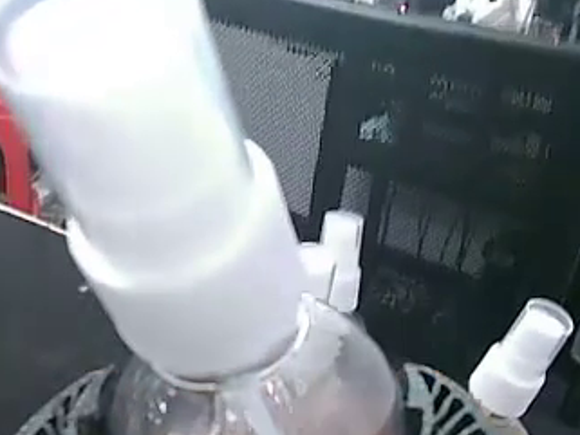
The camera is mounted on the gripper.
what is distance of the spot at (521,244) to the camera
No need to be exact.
about 25 inches
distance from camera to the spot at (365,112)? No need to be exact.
about 26 inches
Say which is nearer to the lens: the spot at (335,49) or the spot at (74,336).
the spot at (74,336)
